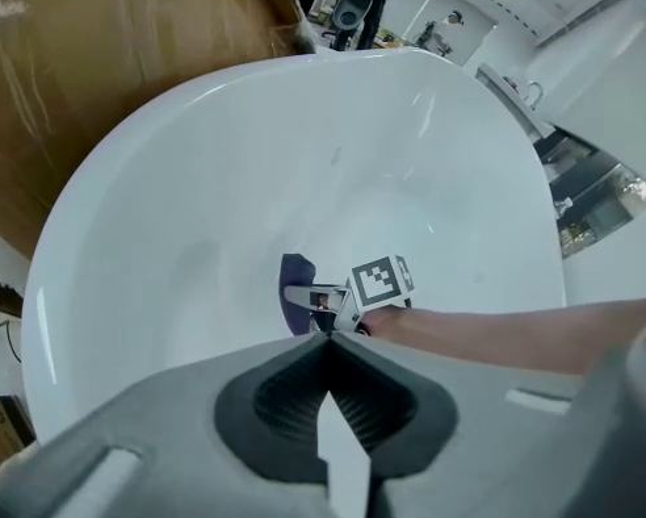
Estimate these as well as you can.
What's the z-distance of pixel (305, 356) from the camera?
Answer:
about 86 mm
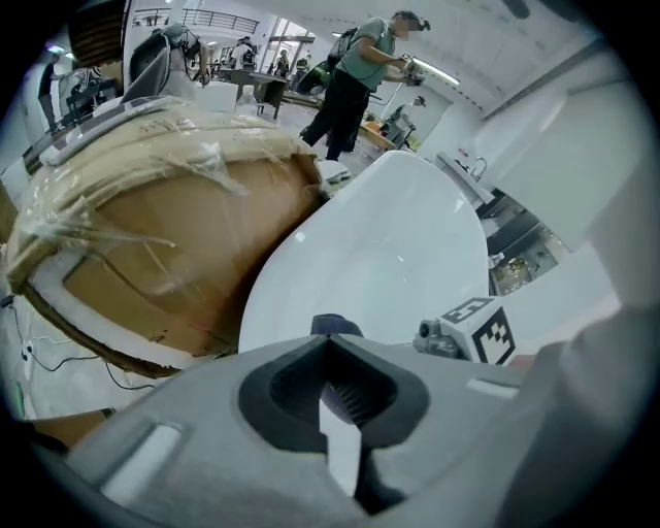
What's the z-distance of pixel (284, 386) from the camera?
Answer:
about 61 mm
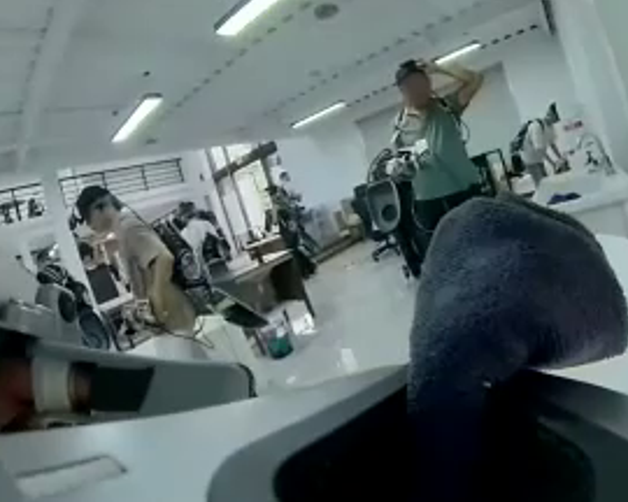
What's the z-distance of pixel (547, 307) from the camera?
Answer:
about 74 mm
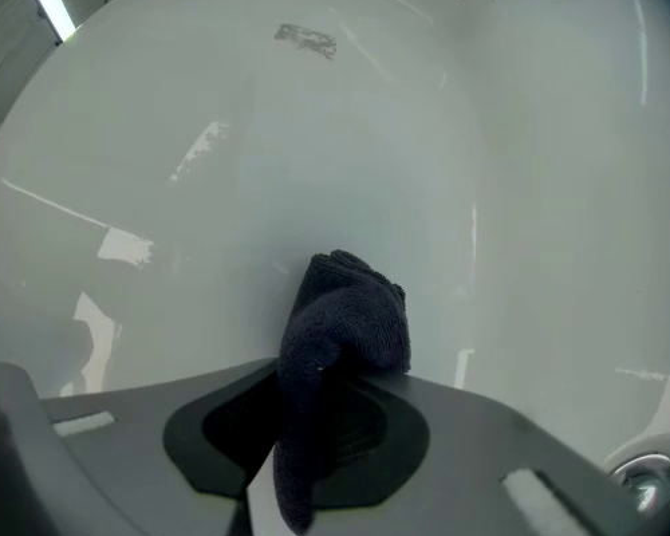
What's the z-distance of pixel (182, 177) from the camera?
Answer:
about 112 mm
